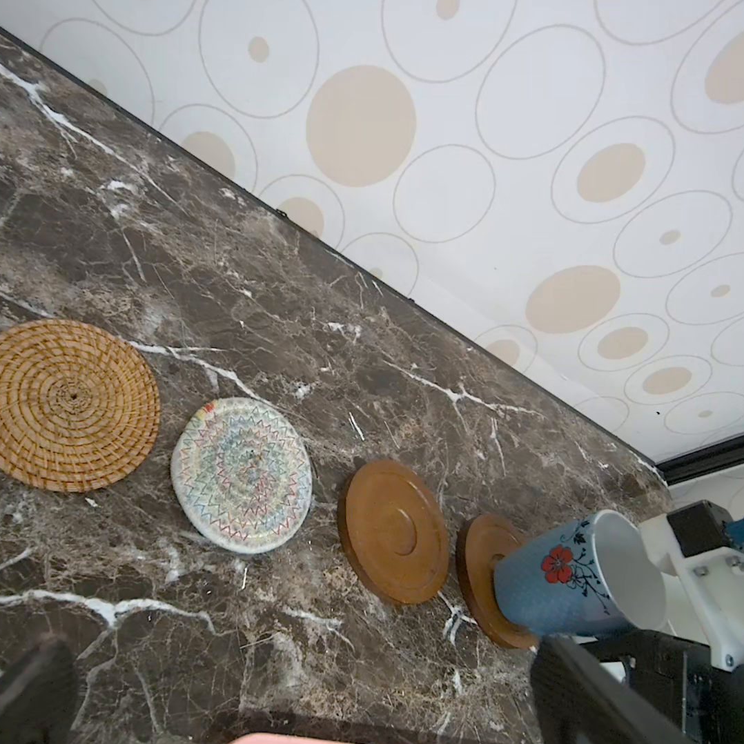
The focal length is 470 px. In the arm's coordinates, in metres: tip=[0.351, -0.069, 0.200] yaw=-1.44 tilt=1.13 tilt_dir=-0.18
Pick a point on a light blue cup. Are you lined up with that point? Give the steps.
Light blue cup: at (580, 582)
Where the gripper would land if lowered vertically: (89, 705)
Gap right in the image ≈ 0.294 m
Gap up in the image ≈ 0.069 m
Image right, in the arm's axes = (cos(yaw), sin(yaw)) = (cos(-1.44), sin(-1.44)) = (0.130, -0.991)
Image up, in the arm's axes = (-sin(yaw), cos(yaw)) = (0.991, 0.130)
Move = gap right × image right + gap up × image up = 0.294 × (0.130, -0.991) + 0.069 × (0.991, 0.130) = (0.107, -0.282) m
Goal = tip + move = (0.351, -0.069) + (0.107, -0.282) = (0.458, -0.351) m
Distance to move = √(0.107² + (-0.282)²) = 0.302 m
Lined up (within 0.02 m)? 0.302 ≥ 0.02, so no
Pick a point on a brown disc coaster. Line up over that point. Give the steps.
Brown disc coaster: at (488, 539)
Where the gripper would land if lowered vertically: (89, 705)
Gap right in the image ≈ 0.320 m
Gap up in the image ≈ 0.127 m
Image right, in the arm's axes = (cos(yaw), sin(yaw)) = (cos(-1.44), sin(-1.44)) = (0.130, -0.991)
Image up, in the arm's axes = (-sin(yaw), cos(yaw)) = (0.991, 0.130)
Move = gap right × image right + gap up × image up = 0.320 × (0.130, -0.991) + 0.127 × (0.991, 0.130) = (0.167, -0.301) m
Goal = tip + move = (0.351, -0.069) + (0.167, -0.301) = (0.518, -0.370) m
Distance to move = √(0.167² + (-0.301)²) = 0.344 m
Already lined up (within 0.02 m)? 0.344 ≥ 0.02, so no
